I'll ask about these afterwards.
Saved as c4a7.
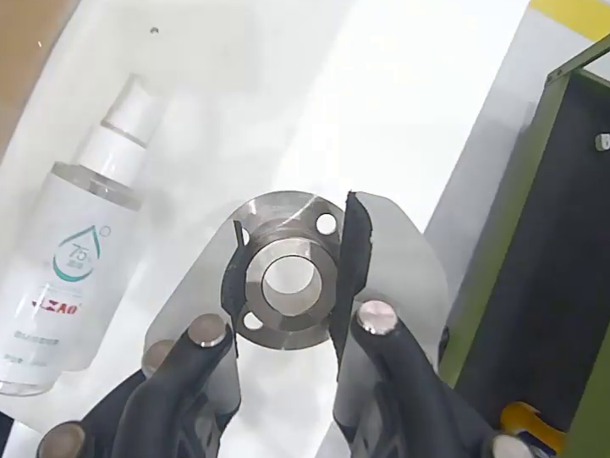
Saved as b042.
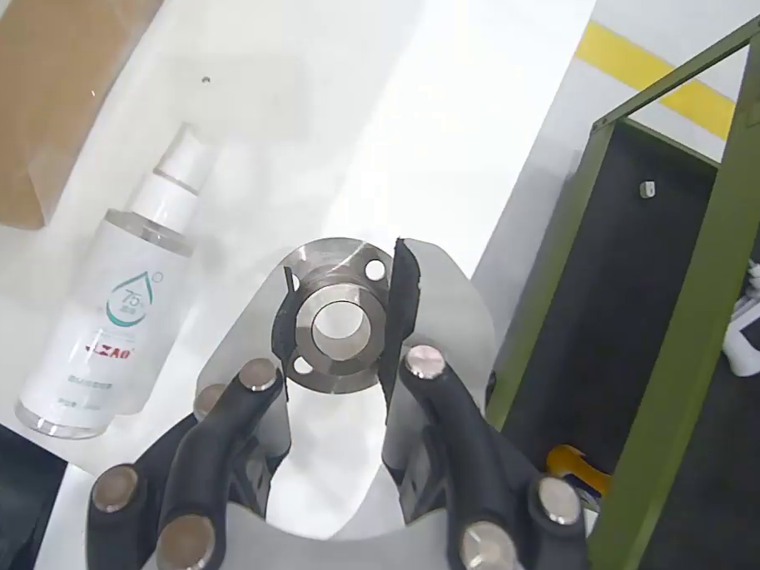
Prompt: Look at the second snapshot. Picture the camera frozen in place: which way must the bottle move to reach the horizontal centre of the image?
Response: right

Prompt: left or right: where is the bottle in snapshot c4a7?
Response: left

